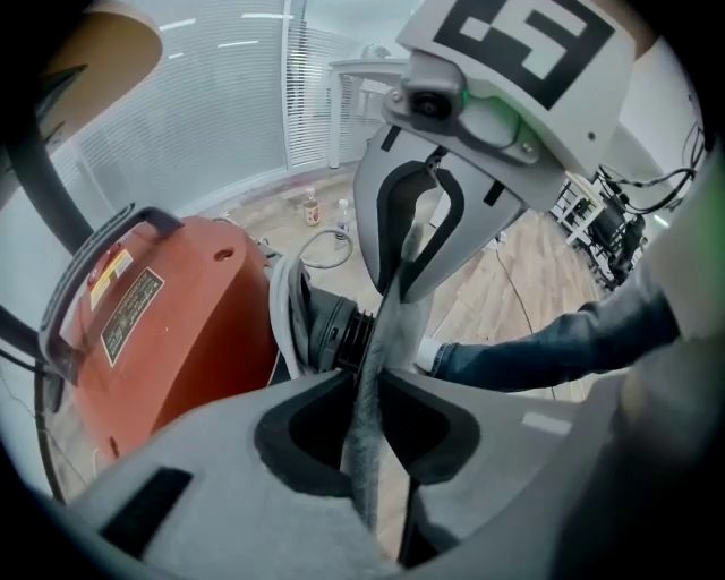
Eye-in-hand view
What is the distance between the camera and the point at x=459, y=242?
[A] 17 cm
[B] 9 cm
[B] 9 cm
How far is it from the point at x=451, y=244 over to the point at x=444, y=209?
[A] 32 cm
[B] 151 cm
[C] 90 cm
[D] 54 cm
[C] 90 cm
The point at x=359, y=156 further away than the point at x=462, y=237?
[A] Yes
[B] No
[A] Yes
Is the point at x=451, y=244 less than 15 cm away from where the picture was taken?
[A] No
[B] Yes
[B] Yes
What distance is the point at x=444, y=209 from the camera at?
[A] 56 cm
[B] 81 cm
[B] 81 cm
